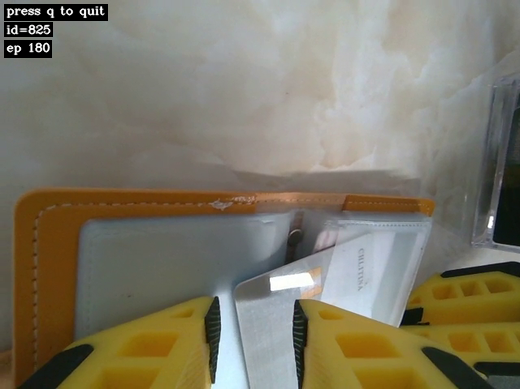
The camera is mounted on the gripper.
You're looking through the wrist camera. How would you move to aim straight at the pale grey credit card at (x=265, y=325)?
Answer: right by 0.003 m / down by 0.009 m
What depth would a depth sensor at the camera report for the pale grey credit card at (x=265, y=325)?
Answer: about 0.102 m
